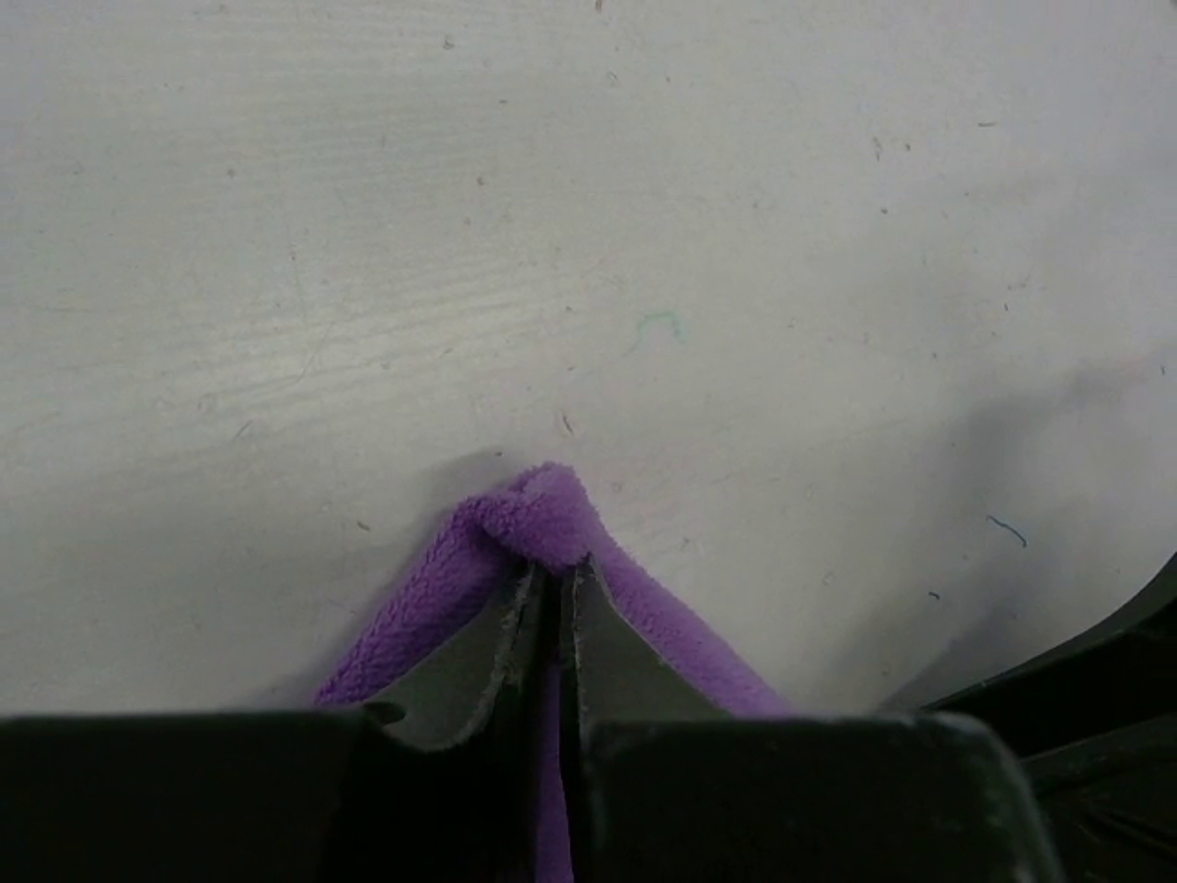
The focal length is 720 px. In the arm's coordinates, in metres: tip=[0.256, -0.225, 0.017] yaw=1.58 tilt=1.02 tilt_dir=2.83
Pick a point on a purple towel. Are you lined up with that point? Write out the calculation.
Purple towel: pixel (541, 519)
Spot straight below the gripper: (540, 563)
Error right in the image ≈ -0.006 m
Error up in the image ≈ 0.010 m
Image right, in the arm's axes = (cos(yaw), sin(yaw)) = (cos(1.58), sin(1.58)) = (-0.009, 1.000)
Image up, in the arm's axes = (-sin(yaw), cos(yaw)) = (-1.000, -0.009)
Move = error right × image right + error up × image up = -0.006 × (-0.009, 1.000) + 0.010 × (-1.000, -0.009) = (-0.010, -0.006) m
Goal = tip + move = (0.256, -0.225) + (-0.010, -0.006) = (0.246, -0.231) m
Distance to move = √((-0.010)² + (-0.006)²) = 0.012 m
Lined up (within 0.02 m)? 0.012 < 0.02, so yes
